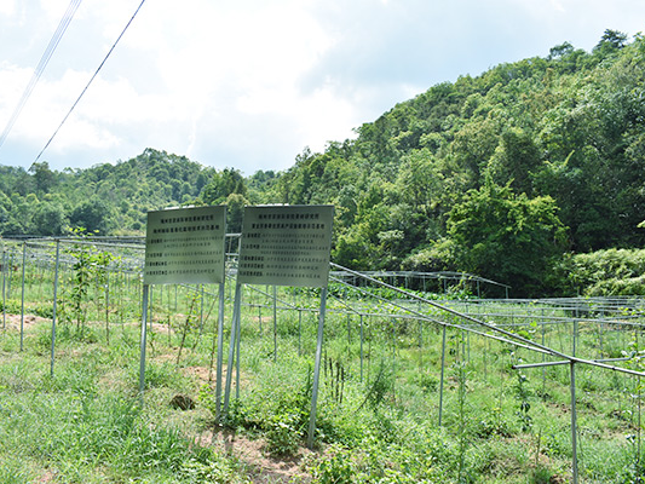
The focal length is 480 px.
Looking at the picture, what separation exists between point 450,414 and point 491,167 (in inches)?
1000

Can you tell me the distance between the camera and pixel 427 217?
111 feet

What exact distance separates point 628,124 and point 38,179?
7681 cm

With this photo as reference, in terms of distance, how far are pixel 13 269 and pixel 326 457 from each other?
25785 mm

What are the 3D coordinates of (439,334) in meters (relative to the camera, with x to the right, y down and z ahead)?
(3.41, 2.69, 13.91)

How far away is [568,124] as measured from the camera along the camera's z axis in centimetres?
2784

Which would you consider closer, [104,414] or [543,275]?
[104,414]

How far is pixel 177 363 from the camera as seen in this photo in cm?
668

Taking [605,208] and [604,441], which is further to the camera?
[605,208]

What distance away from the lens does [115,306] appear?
12955 mm

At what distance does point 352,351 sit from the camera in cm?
1068

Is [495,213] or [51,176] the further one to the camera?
[51,176]

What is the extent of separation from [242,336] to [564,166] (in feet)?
74.6

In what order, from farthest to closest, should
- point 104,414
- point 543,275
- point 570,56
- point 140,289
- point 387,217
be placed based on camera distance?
point 570,56 > point 387,217 > point 543,275 > point 140,289 > point 104,414

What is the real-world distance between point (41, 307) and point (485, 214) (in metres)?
20.6

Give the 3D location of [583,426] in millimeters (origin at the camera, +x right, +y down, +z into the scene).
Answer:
(3585, 2530, 6515)

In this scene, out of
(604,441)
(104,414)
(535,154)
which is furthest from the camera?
(535,154)

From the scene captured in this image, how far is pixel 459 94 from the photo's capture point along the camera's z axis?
5336cm

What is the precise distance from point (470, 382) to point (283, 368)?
390cm

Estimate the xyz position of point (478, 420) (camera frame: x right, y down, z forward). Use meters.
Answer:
(2.08, 2.38, 6.38)

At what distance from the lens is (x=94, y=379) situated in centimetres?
595

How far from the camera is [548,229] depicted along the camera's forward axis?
23758mm

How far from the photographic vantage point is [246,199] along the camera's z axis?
60.2m
